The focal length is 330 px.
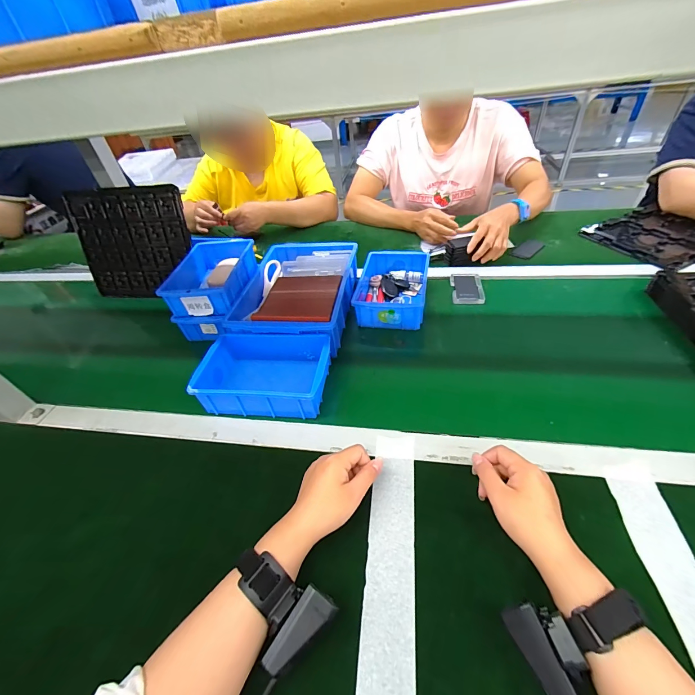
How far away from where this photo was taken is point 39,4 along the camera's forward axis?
29.9 cm

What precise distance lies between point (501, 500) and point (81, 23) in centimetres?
65.2

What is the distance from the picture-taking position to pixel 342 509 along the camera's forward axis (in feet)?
1.18

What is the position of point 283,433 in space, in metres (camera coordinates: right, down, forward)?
(-0.095, 0.127, 0.487)

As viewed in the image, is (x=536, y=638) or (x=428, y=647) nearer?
(x=536, y=638)

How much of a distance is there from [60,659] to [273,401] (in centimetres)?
32.3

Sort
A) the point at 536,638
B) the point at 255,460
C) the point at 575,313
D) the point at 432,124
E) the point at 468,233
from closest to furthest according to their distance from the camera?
the point at 536,638 → the point at 255,460 → the point at 575,313 → the point at 468,233 → the point at 432,124

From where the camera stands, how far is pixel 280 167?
3.507 feet

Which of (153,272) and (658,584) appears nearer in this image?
(658,584)

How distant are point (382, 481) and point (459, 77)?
1781 millimetres

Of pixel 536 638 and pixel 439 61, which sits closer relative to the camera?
pixel 536 638

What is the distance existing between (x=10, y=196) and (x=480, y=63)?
1851 mm

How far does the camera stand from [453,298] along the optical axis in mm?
672

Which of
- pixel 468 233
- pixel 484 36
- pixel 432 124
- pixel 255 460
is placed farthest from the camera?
pixel 484 36

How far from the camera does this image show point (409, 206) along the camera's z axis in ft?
3.39

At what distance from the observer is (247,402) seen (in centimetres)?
49.0

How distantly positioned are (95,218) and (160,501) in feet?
2.26

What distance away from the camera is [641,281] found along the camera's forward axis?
64.8cm

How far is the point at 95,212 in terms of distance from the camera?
749mm

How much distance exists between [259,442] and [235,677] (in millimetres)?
241

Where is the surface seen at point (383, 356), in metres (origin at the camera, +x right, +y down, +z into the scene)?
(0.064, 0.015, 0.585)

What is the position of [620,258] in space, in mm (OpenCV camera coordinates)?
(601, -196, 716)

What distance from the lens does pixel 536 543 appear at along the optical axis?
12.09 inches
